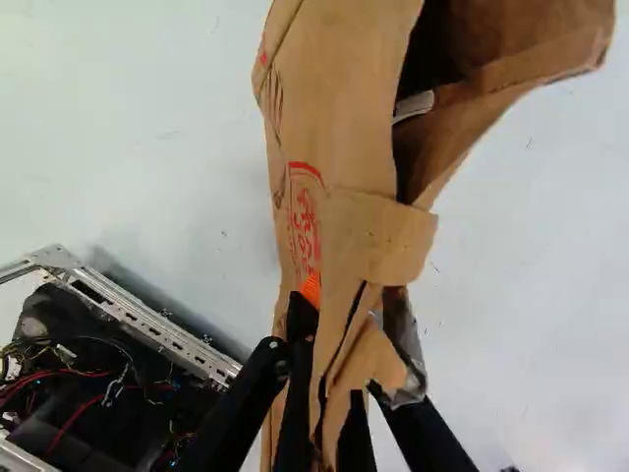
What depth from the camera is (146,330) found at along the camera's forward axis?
0.439 m

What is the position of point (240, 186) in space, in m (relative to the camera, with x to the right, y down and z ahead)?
(-0.153, -0.108, 0.426)

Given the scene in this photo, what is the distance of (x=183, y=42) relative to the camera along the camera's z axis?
0.352 meters

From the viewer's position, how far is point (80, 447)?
12.35 inches

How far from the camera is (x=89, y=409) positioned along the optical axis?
354mm

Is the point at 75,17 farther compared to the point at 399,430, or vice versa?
the point at 75,17

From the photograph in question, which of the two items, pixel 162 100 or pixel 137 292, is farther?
pixel 137 292

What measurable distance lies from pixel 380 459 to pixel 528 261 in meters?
0.694

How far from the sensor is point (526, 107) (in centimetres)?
36.5

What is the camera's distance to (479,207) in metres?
0.422

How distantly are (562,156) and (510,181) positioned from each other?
9.1 cm

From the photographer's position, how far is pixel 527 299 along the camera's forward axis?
485 mm

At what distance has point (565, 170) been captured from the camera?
0.395 metres

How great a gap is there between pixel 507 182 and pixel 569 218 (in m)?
0.149

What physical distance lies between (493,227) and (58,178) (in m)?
0.829

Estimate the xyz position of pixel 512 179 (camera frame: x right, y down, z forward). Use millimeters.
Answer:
(328, -116, 403)

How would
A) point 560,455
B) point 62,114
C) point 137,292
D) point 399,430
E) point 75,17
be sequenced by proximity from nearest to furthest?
point 399,430 → point 75,17 → point 62,114 → point 137,292 → point 560,455

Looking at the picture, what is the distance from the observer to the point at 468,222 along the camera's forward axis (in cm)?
43.3

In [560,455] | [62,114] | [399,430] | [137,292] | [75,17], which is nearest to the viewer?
[399,430]

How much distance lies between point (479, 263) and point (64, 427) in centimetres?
73.5

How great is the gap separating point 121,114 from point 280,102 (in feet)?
1.454

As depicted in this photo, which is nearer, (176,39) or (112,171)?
(176,39)

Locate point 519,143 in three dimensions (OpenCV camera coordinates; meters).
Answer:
(0.325, -0.171, 0.383)
